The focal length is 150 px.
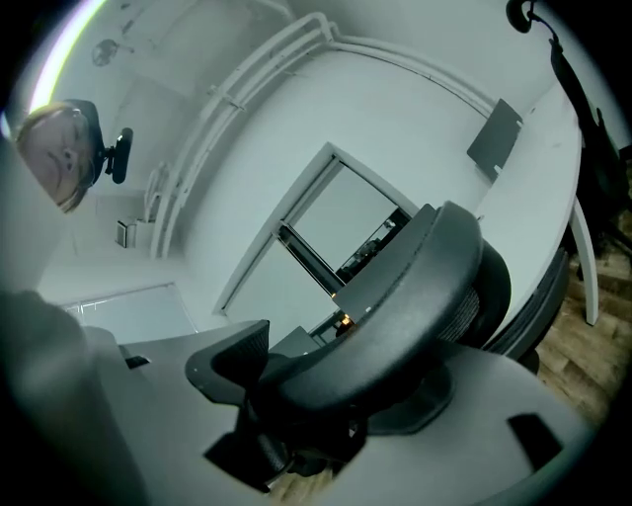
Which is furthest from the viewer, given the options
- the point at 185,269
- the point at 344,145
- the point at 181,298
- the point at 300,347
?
the point at 185,269

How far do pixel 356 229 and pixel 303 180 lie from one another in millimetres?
547

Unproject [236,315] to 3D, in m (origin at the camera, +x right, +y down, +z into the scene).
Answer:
(-0.929, 0.751, 1.555)

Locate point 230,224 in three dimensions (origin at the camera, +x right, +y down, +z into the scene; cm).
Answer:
(-80.7, -25.3, 129.3)

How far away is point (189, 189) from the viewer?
48.87 inches

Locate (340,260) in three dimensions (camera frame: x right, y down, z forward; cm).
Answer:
(18.6, 6.7, 113.3)

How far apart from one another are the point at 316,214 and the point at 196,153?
1.338 metres

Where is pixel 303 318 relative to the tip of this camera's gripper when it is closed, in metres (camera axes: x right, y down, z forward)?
(-0.099, 0.527, 1.119)

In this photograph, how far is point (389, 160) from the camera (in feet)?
2.546

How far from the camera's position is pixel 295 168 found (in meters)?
1.010

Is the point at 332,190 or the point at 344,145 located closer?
the point at 344,145

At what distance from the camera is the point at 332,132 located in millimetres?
890

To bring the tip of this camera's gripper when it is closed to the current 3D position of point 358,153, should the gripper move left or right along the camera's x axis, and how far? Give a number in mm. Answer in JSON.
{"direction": "right", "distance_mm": 282}

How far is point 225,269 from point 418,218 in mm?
1626

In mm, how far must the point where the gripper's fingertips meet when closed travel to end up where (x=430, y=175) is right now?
1027

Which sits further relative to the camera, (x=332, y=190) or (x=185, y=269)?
(x=185, y=269)

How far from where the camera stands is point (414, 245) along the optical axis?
2.313 ft

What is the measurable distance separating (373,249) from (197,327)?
1962mm

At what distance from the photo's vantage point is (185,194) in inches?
49.00

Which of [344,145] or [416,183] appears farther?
[344,145]

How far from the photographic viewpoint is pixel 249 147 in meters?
1.175

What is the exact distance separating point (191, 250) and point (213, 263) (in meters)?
0.591

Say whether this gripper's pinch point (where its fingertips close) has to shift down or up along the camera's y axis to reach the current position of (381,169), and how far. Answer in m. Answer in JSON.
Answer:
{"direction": "up", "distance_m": 0.551}

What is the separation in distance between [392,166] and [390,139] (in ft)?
0.641

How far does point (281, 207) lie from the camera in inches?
44.64

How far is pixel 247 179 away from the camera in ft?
3.906

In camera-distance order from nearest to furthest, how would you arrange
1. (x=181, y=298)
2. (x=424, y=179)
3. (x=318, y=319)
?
(x=424, y=179)
(x=318, y=319)
(x=181, y=298)
